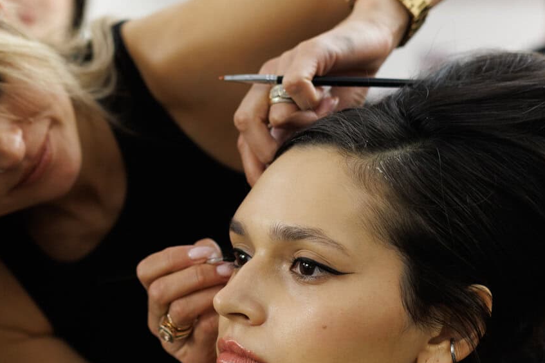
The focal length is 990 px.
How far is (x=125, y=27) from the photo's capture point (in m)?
1.27

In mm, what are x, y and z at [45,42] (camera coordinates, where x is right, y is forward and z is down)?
(-293, 1257, -180)

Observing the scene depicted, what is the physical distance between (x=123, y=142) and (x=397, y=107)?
1.47ft

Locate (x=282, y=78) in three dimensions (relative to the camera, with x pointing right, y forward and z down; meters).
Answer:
(0.01, 0.90, -0.09)

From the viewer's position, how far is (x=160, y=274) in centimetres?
91

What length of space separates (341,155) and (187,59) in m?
0.37

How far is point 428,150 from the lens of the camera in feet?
2.86

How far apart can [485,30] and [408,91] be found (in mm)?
6147

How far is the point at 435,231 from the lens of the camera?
84 centimetres

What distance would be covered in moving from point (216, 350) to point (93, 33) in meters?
0.54

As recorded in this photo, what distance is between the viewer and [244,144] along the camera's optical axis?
961mm

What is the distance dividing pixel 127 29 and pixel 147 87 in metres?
0.09

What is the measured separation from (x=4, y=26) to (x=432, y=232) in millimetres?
558

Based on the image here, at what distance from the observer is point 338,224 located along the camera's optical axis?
2.77 feet

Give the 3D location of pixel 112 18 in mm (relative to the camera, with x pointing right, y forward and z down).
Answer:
(-213, 1301, -216)

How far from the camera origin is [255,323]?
2.73ft

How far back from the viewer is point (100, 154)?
4.05 ft

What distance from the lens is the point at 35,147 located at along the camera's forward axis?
42.1 inches
